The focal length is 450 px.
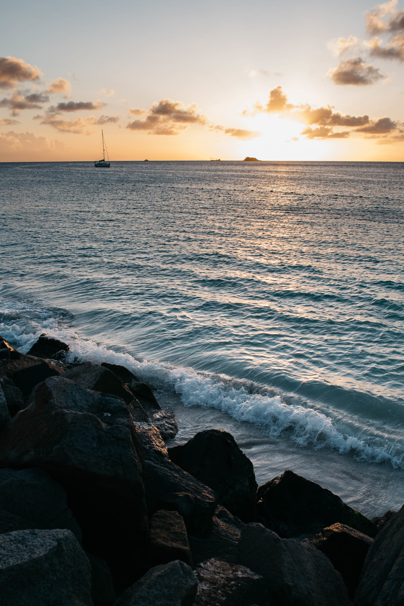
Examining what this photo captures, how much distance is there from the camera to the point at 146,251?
95.7 feet

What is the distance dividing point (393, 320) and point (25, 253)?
2188 centimetres

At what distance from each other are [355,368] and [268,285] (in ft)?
30.4

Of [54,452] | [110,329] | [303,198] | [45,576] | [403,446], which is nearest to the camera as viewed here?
[45,576]

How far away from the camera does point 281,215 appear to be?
48.7 m

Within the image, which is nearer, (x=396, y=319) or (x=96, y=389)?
(x=96, y=389)

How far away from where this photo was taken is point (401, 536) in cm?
424

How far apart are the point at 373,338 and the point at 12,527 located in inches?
524

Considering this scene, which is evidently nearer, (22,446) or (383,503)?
(22,446)

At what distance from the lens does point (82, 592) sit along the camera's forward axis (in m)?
2.98

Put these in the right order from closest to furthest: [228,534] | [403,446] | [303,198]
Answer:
1. [228,534]
2. [403,446]
3. [303,198]

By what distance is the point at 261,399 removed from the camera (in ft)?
34.6

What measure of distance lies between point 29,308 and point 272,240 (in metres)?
20.1

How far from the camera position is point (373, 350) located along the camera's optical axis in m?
13.7

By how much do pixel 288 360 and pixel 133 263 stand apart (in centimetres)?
1479

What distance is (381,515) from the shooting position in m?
7.00

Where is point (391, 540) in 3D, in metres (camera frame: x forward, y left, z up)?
(4.42, -1.94, -2.41)

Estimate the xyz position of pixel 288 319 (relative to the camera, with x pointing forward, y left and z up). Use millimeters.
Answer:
(16604, -3167, -613)

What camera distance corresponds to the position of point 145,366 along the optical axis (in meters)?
12.2

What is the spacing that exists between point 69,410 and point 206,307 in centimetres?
1364

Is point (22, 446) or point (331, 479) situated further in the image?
point (331, 479)

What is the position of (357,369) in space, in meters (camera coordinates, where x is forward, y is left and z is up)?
(12.37, -4.30, -1.85)

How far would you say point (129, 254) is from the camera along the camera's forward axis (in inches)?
1108
